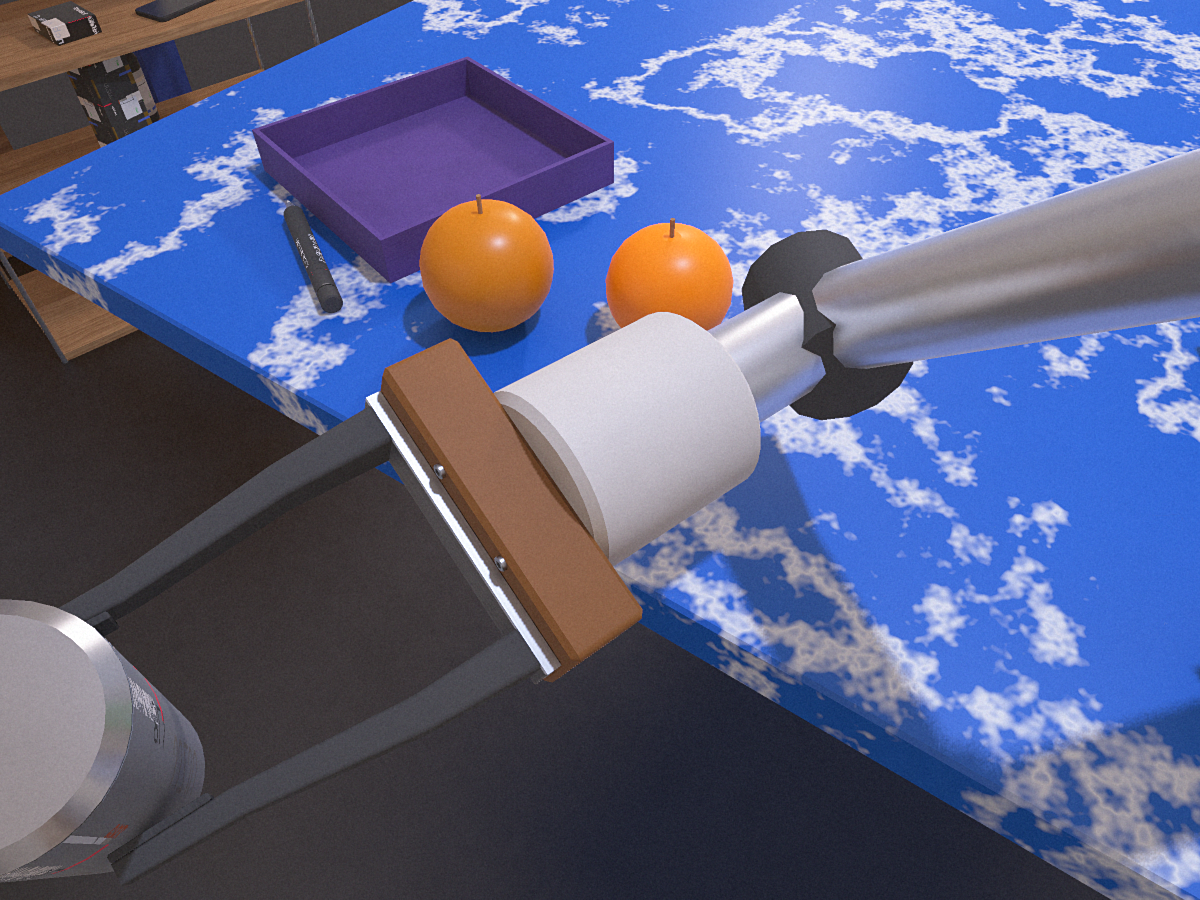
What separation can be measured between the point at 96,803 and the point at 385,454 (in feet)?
0.439

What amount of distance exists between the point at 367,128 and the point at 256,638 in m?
0.798

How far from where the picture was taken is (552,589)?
0.853 ft

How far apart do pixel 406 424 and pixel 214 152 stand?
471 mm

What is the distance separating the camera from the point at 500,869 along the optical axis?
3.281 ft

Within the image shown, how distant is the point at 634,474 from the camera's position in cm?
27.1

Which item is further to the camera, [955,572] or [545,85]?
[545,85]

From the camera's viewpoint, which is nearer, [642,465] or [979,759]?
[642,465]

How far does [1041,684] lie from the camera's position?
0.349 m

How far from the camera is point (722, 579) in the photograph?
1.260 ft

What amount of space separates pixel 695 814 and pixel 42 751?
3.179ft

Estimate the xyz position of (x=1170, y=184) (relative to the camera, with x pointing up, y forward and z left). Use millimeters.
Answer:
(62, 206, -133)

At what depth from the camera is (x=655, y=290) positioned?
443 mm

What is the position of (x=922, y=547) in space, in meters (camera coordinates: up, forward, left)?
(-0.043, 0.394, -0.143)

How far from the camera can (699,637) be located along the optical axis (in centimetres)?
37.8

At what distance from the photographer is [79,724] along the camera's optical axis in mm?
173

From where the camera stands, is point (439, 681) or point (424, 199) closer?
point (439, 681)

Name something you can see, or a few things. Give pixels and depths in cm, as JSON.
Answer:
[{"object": "tray", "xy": [430, 158], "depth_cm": 62.6}, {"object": "marker", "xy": [312, 259], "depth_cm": 52.8}]
